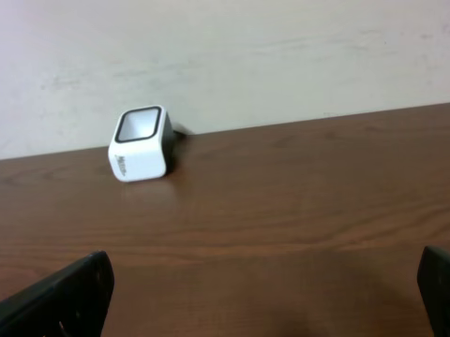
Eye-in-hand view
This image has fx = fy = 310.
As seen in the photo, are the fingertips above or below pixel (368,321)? The fingertips appear above pixel (368,321) in the photo.
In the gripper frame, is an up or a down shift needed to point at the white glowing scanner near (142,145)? It's down in the gripper's frame.
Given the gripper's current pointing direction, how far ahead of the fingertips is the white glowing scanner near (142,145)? 35.5cm from the fingertips.
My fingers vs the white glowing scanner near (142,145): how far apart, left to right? Looks like 18.0cm to the left.
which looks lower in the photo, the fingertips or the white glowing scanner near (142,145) In the photo, the fingertips appear lower than the white glowing scanner near (142,145).
